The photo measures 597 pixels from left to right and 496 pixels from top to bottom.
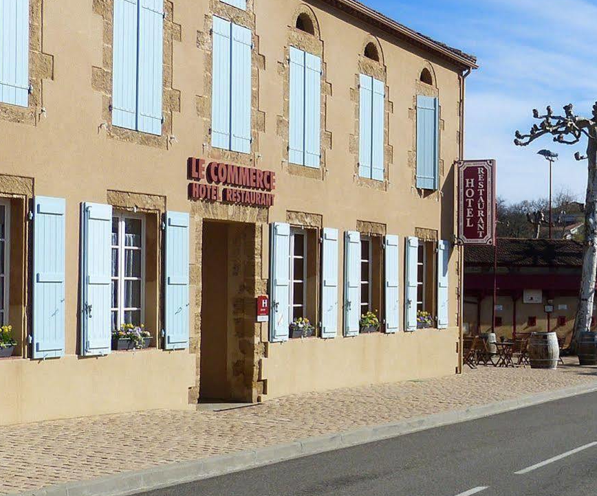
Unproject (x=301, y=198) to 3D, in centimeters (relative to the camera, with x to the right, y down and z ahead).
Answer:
(7, -91, 2107)

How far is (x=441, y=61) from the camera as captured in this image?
27.0 meters

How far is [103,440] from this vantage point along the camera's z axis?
45.5 feet

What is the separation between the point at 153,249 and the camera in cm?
1766

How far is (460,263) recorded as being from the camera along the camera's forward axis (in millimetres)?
28257

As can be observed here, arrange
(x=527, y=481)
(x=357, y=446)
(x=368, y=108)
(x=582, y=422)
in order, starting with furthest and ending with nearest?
(x=368, y=108)
(x=582, y=422)
(x=357, y=446)
(x=527, y=481)

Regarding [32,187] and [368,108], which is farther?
[368,108]

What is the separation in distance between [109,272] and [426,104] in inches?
466

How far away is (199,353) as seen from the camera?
1848cm

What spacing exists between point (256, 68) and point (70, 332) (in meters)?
6.46

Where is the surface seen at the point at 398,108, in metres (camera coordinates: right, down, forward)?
(2.22, -3.10, 25.05)

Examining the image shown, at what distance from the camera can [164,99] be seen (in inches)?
697

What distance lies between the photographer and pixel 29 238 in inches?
593

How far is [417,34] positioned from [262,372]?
9498mm

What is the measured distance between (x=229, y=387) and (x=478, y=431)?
4.93 meters

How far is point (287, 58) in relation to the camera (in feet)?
68.5

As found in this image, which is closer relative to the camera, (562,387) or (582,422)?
(582,422)

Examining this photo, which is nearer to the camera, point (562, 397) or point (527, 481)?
point (527, 481)

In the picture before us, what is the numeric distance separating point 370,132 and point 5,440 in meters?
12.2

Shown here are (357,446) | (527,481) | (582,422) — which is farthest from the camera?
(582,422)

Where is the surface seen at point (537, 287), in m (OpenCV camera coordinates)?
(9.62, 1.58, 44.82)

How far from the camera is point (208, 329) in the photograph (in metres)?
20.0

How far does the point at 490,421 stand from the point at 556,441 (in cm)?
310
